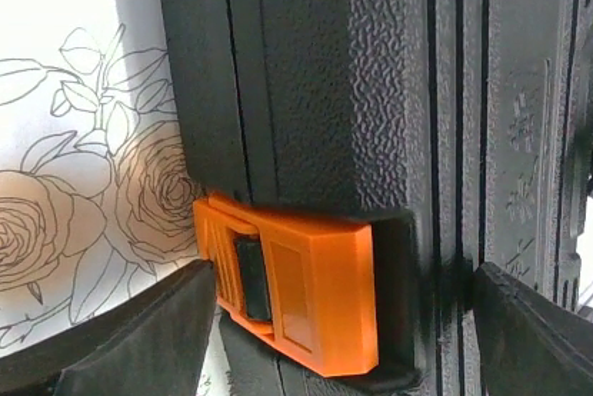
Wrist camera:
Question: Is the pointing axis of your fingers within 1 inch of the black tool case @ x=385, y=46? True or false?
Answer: False

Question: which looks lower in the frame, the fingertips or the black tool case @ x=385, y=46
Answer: The fingertips

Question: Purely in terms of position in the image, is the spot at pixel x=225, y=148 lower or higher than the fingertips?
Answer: Higher

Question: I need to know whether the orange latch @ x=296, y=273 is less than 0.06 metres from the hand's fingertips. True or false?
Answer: True

